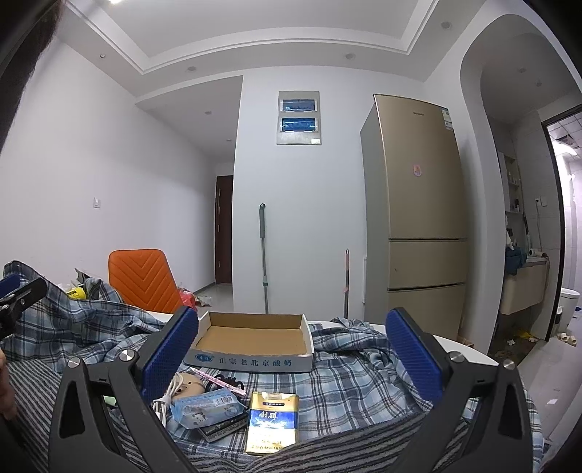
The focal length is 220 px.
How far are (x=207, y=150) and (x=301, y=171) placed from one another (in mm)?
2826

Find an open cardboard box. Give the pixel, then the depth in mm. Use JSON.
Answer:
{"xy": [255, 340], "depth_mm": 459}

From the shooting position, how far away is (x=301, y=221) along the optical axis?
1.546m

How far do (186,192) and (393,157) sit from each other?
3083 millimetres

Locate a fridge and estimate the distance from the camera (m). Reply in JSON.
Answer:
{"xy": [418, 218], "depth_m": 0.991}

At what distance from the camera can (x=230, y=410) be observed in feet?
0.643

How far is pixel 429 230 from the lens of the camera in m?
0.986

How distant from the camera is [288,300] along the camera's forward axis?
61.17 inches

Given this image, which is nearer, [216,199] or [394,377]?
[394,377]

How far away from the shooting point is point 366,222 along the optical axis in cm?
148.6

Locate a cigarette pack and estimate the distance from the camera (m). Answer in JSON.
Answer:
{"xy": [273, 422], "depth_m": 0.187}

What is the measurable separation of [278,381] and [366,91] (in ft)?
6.618

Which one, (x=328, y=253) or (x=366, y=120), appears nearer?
(x=366, y=120)

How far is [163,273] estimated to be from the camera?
1019 millimetres

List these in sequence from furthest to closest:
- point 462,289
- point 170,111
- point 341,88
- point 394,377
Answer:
point 170,111
point 341,88
point 462,289
point 394,377

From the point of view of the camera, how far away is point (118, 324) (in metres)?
0.372

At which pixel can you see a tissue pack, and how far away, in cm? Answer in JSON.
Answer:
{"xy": [206, 406], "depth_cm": 18.8}

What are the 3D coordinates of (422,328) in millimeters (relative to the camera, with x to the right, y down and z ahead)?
(722, 464, 997)

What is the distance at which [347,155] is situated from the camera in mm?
1512

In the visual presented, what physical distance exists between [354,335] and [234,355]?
230 millimetres

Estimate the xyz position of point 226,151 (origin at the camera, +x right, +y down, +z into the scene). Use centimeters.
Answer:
(-112.9, -164.8, 366.9)
